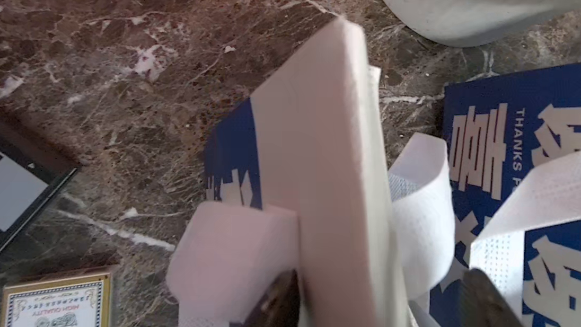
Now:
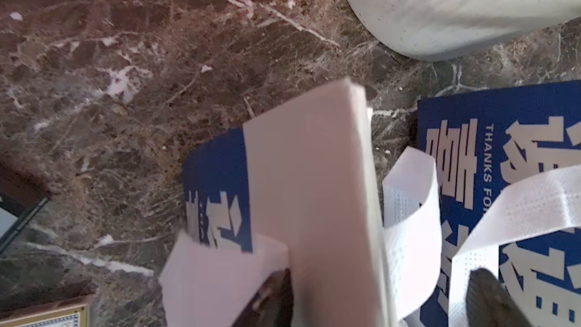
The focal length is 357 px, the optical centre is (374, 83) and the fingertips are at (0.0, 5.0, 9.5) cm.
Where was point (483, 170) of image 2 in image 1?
[512, 158]
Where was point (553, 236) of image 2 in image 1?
out of view
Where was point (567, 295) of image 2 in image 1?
out of view
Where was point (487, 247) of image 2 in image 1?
[510, 233]
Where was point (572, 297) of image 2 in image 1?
out of view
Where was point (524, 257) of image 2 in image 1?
[556, 252]
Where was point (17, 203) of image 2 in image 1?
[48, 170]
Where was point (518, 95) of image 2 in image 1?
[553, 75]
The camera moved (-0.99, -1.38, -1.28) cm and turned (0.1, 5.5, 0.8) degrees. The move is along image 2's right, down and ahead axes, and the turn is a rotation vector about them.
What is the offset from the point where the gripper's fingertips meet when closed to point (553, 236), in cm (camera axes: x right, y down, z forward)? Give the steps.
In image 1: out of view, so can't triangulate
Depth ~ 22.9 cm
Right of the camera ~ 11.5 cm
Down from the camera ~ 9.2 cm
From the fingertips = (right, down, depth) - fingertips = (11.5, 9.2, 22.9) - (0.0, 5.0, 9.5) = (11.5, 4.2, 13.4) cm
Between the fingers? no
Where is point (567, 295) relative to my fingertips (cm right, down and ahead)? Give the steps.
In image 1: out of view, so can't triangulate
Depth ~ 21.6 cm
Right of the camera ~ 11.7 cm
Down from the camera ~ 12.0 cm
From the fingertips = (right, down, depth) - fingertips = (11.7, 12.0, 21.6) - (0.0, 5.0, 9.5) = (11.7, 7.0, 12.1) cm
Between the fingers? no
